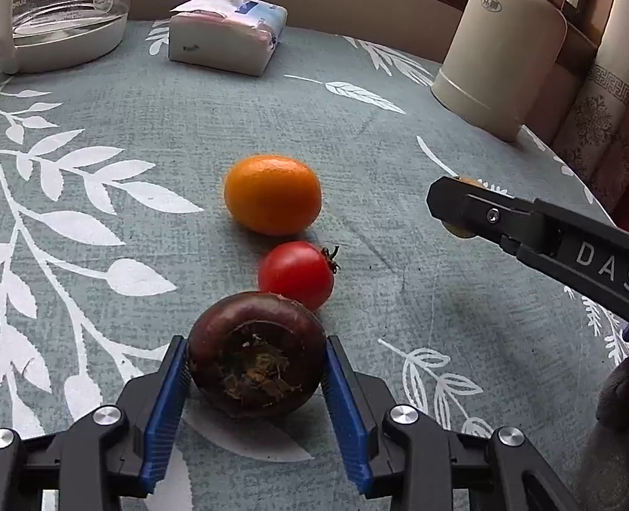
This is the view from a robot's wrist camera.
deeper object, the spot at (x=275, y=9) vs the table at pixel (x=76, y=131) = The spot at (x=275, y=9)
distance camera to the dark purple fruit at pixel (x=256, y=361) = 101 millimetres
distance from camera to the spot at (x=138, y=336) = 120 millimetres
closest between the spot at (x=454, y=46) and the spot at (x=495, y=425) = The spot at (x=495, y=425)
